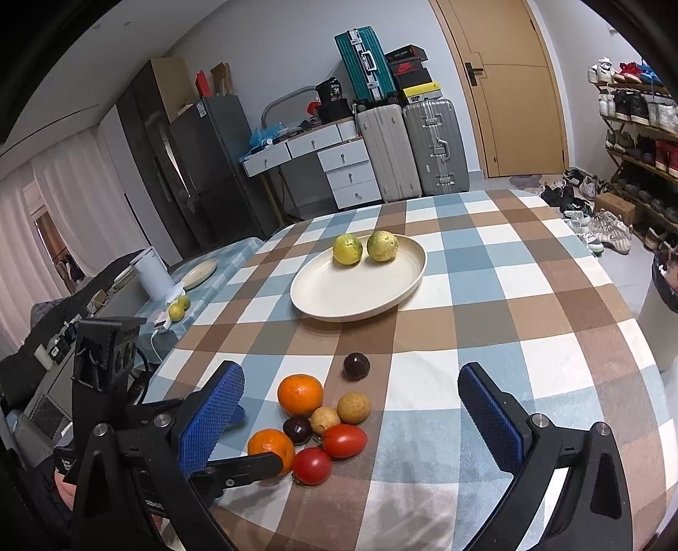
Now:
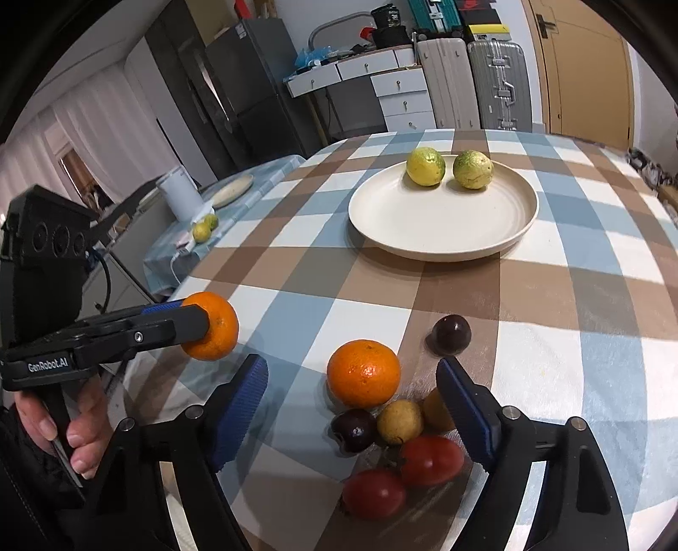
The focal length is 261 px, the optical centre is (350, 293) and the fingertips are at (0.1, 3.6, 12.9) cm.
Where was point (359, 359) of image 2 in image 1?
[293, 382]
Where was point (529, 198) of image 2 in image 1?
[422, 260]
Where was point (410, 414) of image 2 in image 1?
[327, 412]
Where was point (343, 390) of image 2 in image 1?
[286, 403]
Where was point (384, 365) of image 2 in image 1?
[309, 385]
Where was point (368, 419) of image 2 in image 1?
[305, 421]
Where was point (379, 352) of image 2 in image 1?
[305, 379]
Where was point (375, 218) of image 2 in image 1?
[309, 296]
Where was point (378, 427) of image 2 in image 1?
[310, 424]
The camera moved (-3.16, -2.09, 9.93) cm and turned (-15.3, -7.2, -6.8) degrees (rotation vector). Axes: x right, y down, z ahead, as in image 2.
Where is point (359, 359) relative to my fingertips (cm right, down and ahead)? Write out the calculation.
Same point in image 1: (293, 382)
Lens distortion: too large to triangulate
Estimated depth ≈ 13.5 cm
Right of the camera = (x - centre x) * depth / focal length = (359 - 350) * 13.5 / 261 = 0.5 cm
Down from the camera = (y - centre y) * depth / focal length = (359 - 293) * 13.5 / 261 = 3.4 cm
Offset = (right, down, depth) - fingertips = (0.5, 3.4, 13.5) - (0.1, 3.6, 12.9) = (0.4, -0.2, 0.6) cm
Between the fingers? maybe
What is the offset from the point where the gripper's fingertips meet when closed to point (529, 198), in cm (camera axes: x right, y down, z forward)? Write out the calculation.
Same point in image 1: (422, 260)
Lens distortion: too large to triangulate
Estimated depth ≈ 20.4 cm
Right of the camera ≈ 18.0 cm
Down from the camera ≈ -9.6 cm
Offset = (right, down, depth) - fingertips = (18.0, -9.6, 20.4) - (0.1, 3.6, 12.9) = (17.9, -13.2, 7.5) cm
Between the fingers? no
